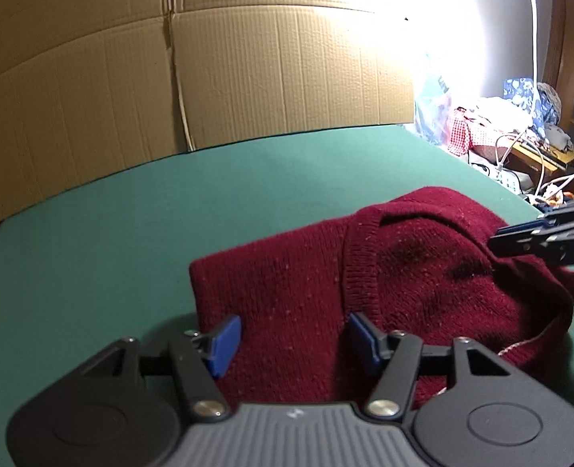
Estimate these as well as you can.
[request] Which one is closer to the lens, the green bench near [109, 243] or the spot at pixel [213, 287], in this image?
[reply] spot at pixel [213, 287]
[request] Say whether the spot at pixel [207, 279] is located less than 3 in from the camera that shot this. Write 1 for yes and 0 for no.
[reply] 0
[request] Is the spot at pixel [149, 60] further away from the camera than the spot at pixel [482, 286]? Write 1 for yes and 0 for no.
[reply] 1
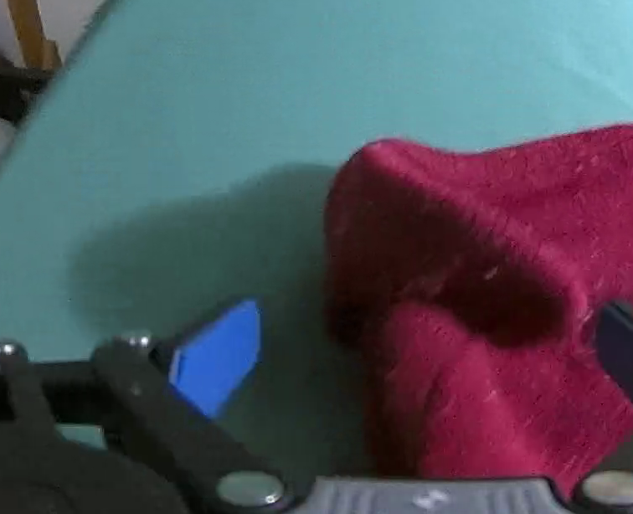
[request] Which one is closer to the lens, the spot at pixel [470, 509] or the spot at pixel [320, 176], in this image?
[reply] spot at pixel [470, 509]
[request] Say whether the spot at pixel [87, 300] is located less than 5 in from the camera that shot this. Write 1 for yes and 0 for no.
[reply] 0
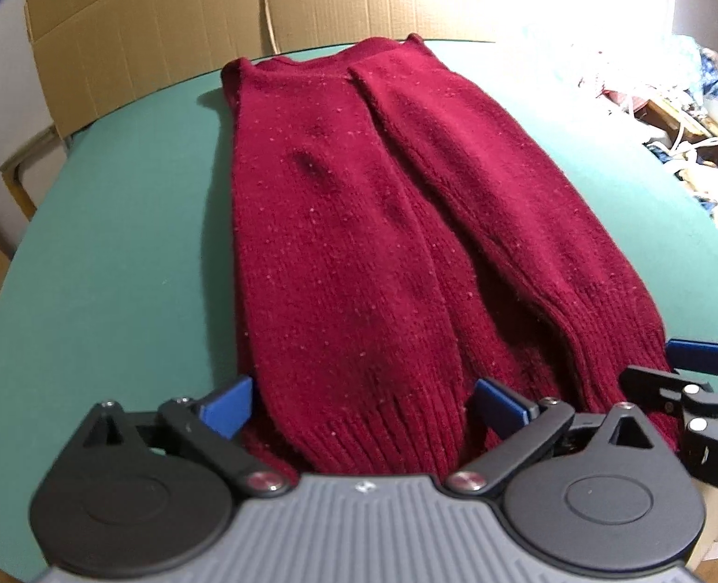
[request] Which one is closer to the lens, the dark red knit sweater near [357, 210] or the ribbed hem near [381, 428], in this image?
[reply] ribbed hem
[request] Say whether the green desk near [126, 219] is located less than 20 in from the camera that shot this. Write 1 for yes and 0 for no.
[reply] 1
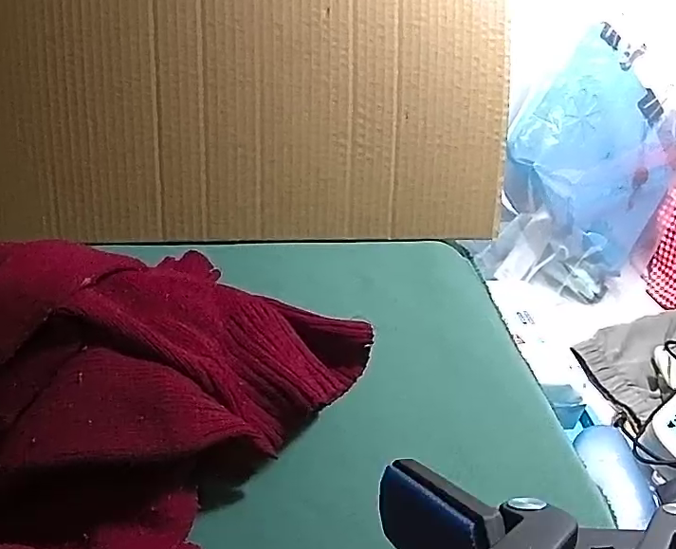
[request] Which one is closer to the lens, the blue plastic bag near [590, 151] or the table near [362, 511], in this image?
[reply] table
[request] Say whether the spot at pixel [406, 135] is located less than 10 in from the camera that shot this. Write 1 for yes and 0 for no.
[reply] 0
